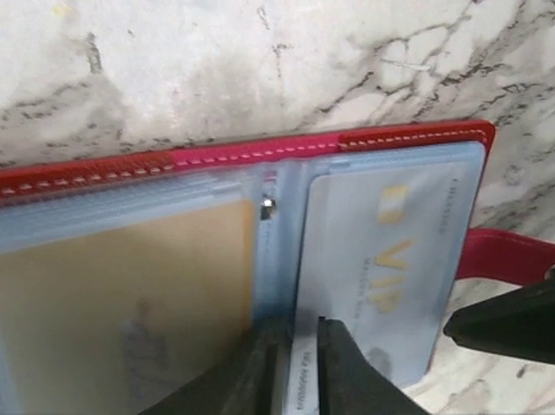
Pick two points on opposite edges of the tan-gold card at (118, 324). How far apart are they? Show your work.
Physical size ≈ 5.3 cm
Edge pixels: (5, 351), (250, 295)
Apparent size = √((250 − 5)² + (351 − 295)²) = 251 px
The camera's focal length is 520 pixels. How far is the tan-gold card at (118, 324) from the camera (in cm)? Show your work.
Distance from the camera = focal length × physical size / apparent size = 520 × 5.3 / 251 = 11.0 cm
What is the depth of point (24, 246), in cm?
9.1
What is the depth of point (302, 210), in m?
0.133
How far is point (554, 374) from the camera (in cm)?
32.5
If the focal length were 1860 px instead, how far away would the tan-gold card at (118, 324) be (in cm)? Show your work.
Distance from the camera = focal length × physical size / apparent size = 1860 × 5.3 / 251 = 39.3 cm
